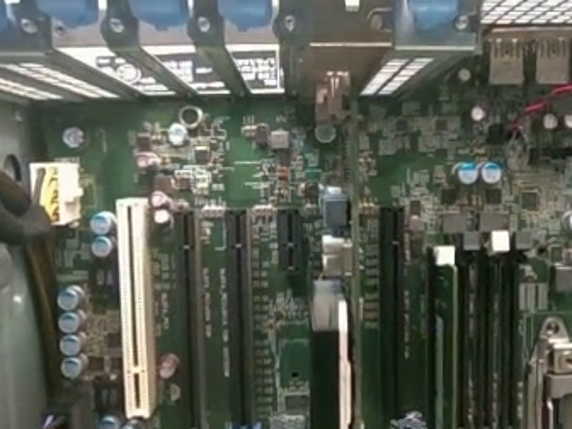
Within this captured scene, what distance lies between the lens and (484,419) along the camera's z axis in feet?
0.886

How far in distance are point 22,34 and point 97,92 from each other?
3.24 inches

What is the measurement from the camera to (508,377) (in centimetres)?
27.0

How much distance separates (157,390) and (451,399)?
11.8 centimetres

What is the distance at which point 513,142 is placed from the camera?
0.265 metres

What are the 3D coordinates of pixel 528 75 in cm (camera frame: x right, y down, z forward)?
(9.5, -5.4, 25.9)

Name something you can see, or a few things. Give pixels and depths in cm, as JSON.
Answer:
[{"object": "gpu", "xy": [331, 411], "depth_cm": 19.6}]

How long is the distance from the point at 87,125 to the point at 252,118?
6.5 centimetres

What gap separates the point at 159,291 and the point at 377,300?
0.088 meters

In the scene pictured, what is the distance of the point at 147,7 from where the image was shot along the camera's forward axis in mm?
147

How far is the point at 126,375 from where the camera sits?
0.261 m

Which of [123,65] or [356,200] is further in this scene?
[356,200]

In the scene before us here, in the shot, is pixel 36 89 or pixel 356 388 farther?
pixel 356 388

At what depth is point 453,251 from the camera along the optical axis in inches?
9.92

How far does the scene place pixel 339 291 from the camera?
0.204 m

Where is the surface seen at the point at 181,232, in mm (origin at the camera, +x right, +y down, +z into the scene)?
(-41, 7, 265)

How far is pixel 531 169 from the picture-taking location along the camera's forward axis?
0.878ft

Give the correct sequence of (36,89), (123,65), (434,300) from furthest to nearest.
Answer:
(434,300) → (36,89) → (123,65)
